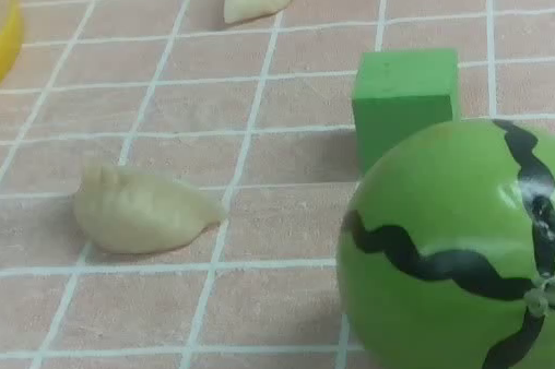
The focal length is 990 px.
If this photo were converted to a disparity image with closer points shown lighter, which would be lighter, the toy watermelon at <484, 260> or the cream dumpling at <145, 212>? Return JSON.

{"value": "the toy watermelon"}

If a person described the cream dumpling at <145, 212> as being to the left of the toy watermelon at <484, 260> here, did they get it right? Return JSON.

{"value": "yes"}

